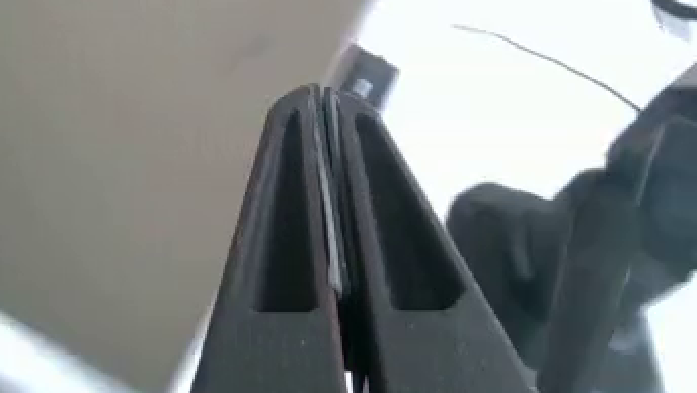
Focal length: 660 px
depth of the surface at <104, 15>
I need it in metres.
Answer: 0.383
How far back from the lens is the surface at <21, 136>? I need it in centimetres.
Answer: 48.3
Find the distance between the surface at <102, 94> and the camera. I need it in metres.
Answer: 0.432
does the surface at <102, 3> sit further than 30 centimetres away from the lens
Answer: yes
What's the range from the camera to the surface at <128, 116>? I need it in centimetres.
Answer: 44.0
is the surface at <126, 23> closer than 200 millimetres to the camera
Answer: no
